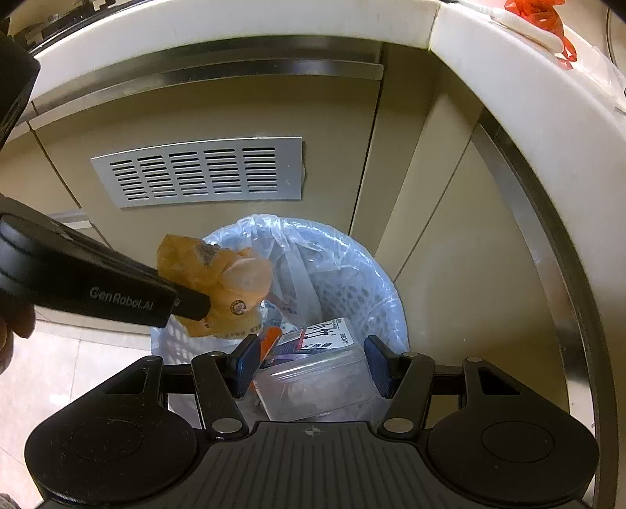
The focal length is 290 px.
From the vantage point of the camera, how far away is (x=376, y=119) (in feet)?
0.719

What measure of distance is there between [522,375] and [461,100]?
0.172 m

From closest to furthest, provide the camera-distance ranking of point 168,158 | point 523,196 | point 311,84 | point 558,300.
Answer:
point 558,300, point 523,196, point 311,84, point 168,158

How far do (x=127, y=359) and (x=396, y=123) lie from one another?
3.373ft

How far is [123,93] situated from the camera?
176mm

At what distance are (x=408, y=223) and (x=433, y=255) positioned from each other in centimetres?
6.5

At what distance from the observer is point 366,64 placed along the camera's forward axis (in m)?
0.174

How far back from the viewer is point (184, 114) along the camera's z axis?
208mm

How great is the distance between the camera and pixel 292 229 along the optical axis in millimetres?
313

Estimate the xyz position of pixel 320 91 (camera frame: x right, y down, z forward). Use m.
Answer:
(0.008, -0.138, 0.197)

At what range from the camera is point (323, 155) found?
0.836 ft

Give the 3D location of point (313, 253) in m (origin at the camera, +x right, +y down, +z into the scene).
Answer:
(0.003, -0.017, 0.324)

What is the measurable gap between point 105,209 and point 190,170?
14.6 centimetres

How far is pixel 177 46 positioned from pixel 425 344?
29.5 centimetres

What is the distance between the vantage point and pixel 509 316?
0.401 ft

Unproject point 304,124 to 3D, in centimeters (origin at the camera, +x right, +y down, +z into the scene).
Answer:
(-0.5, -12.1, 22.5)

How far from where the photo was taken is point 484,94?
9.8 cm

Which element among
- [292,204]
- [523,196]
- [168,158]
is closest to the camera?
[523,196]

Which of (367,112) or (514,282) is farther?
(367,112)

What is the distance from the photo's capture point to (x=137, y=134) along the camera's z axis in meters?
0.217

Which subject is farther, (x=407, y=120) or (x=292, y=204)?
(x=292, y=204)

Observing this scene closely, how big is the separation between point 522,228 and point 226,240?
0.890 feet

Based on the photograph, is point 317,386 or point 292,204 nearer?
point 317,386
